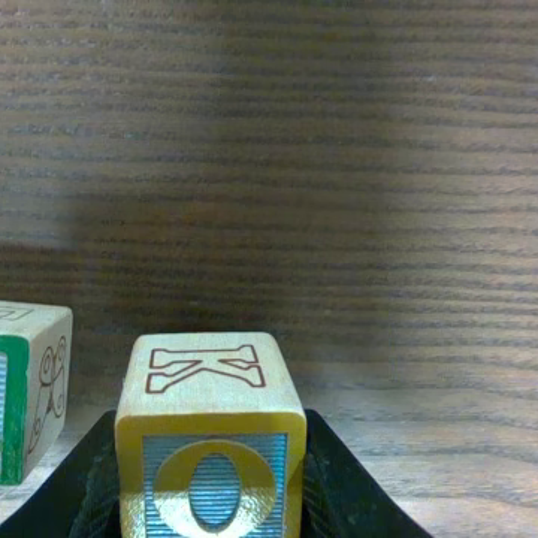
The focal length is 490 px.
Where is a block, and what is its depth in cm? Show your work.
Location: (212, 419)
Opposite edges: (115, 435), (305, 435)
Apparent size = 305 - 115 = 190 px
True size: about 2.9 cm
Distance from the camera = focal length * true size / apparent size = 490 * 2.9 / 190 = 7.5 cm
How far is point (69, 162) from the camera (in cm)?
11.0
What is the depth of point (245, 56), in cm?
10.9
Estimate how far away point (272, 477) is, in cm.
7.6
